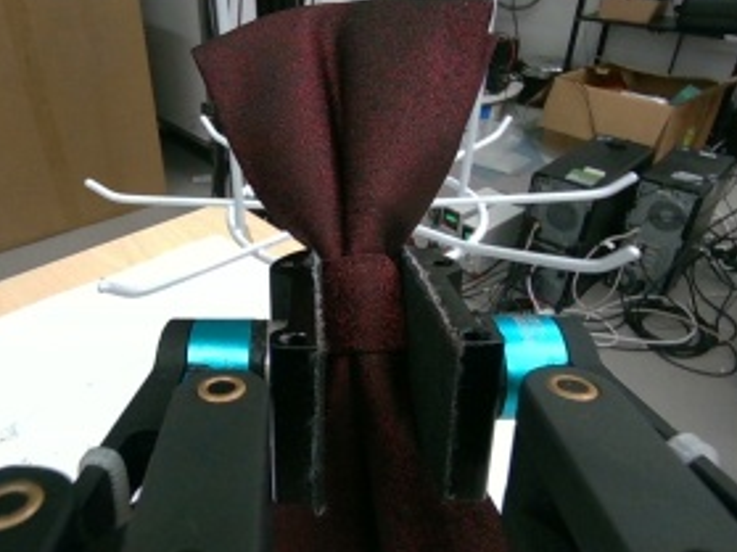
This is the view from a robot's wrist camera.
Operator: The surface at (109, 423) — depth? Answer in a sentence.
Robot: The surface at (109, 423) is at a depth of 38.1 cm.
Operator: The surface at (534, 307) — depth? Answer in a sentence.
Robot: The surface at (534, 307) is at a depth of 160.3 cm.
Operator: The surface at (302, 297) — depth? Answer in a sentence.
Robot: The surface at (302, 297) is at a depth of 9.1 cm.
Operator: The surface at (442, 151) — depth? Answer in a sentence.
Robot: The surface at (442, 151) is at a depth of 10.7 cm.
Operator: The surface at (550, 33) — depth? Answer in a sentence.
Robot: The surface at (550, 33) is at a depth of 314.2 cm.
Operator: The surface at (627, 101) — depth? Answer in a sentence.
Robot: The surface at (627, 101) is at a depth of 232.4 cm.
